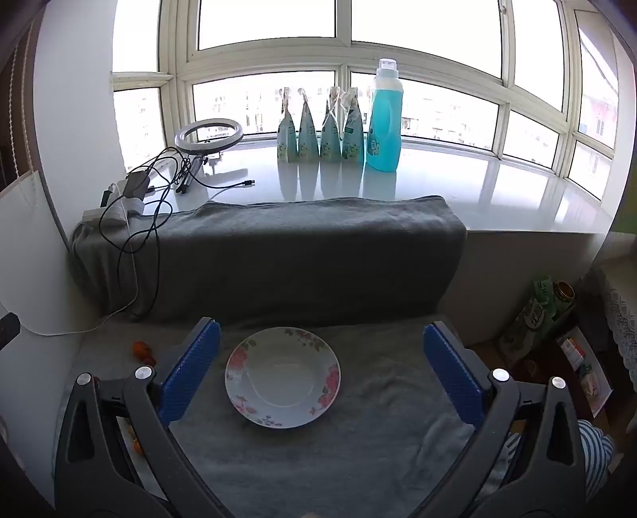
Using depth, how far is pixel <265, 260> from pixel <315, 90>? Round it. 87 cm.
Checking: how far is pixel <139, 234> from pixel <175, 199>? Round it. 16 cm.
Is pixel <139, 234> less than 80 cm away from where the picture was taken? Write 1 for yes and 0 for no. 1
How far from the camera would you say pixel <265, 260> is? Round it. 38 cm.
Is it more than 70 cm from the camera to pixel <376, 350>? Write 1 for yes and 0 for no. 0
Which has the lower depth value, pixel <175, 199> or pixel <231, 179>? Pixel <175, 199>.
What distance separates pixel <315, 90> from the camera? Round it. 89 cm.
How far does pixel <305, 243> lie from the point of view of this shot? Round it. 36 cm.
